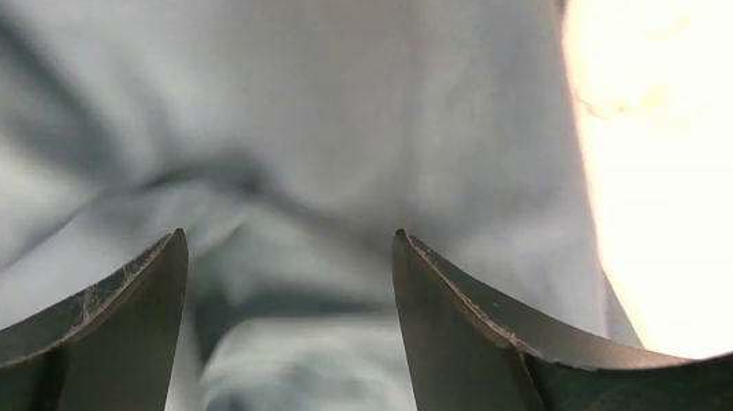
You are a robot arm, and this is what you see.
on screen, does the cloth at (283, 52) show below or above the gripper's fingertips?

Above.

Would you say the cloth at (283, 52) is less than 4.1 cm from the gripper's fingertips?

No.

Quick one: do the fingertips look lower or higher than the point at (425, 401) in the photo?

Higher.

